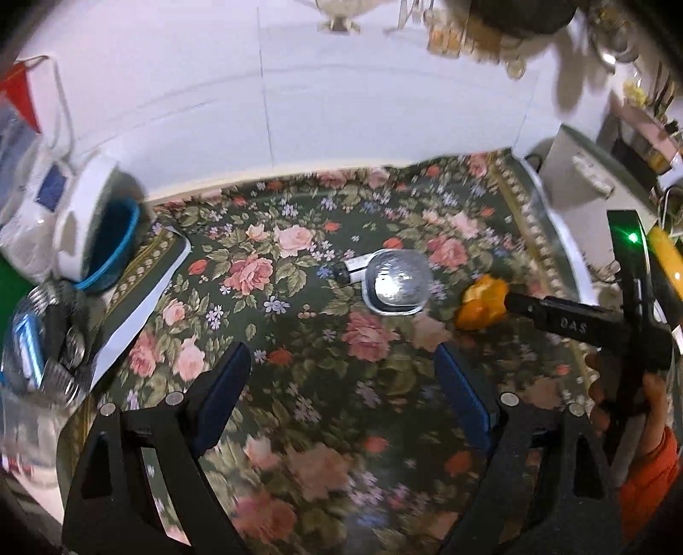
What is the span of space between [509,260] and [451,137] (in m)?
0.205

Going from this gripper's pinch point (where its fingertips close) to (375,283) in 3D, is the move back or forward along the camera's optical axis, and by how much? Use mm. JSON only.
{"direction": "forward", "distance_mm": 107}

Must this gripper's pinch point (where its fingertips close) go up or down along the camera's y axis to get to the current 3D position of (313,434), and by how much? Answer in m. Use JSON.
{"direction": "down", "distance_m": 0.103}

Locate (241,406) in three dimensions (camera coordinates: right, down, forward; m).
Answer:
(-0.092, 0.119, 0.207)

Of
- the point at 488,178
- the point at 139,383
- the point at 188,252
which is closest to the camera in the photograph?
the point at 139,383

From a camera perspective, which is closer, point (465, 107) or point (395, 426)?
point (395, 426)

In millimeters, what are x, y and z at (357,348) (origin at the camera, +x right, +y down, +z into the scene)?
(15, 70, 247)

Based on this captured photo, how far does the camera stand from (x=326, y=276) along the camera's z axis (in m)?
0.296

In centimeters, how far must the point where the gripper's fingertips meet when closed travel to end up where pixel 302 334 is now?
13.2

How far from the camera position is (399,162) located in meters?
0.367

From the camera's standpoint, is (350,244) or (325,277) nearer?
(325,277)

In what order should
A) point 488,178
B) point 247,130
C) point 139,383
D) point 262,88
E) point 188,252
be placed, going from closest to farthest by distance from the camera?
point 139,383, point 262,88, point 247,130, point 188,252, point 488,178

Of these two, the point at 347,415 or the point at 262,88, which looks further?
the point at 262,88

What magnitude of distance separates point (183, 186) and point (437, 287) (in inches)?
14.67

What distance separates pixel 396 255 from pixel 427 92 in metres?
0.238

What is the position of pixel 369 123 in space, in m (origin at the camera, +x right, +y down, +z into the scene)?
(0.037, -0.204, 0.308)

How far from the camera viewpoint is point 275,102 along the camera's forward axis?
0.851 feet

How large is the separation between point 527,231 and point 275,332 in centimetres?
36.8

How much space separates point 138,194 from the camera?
29.7cm

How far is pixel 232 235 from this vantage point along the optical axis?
0.333m

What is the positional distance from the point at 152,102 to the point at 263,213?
0.760ft

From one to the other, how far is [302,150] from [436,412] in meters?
0.349

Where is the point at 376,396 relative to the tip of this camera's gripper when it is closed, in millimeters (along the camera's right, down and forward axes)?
(31, 75, 89)

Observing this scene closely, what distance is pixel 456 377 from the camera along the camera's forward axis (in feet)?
0.287

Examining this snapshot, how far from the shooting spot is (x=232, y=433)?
18.9cm

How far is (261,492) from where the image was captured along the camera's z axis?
0.521 feet

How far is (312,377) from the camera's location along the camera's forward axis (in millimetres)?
229
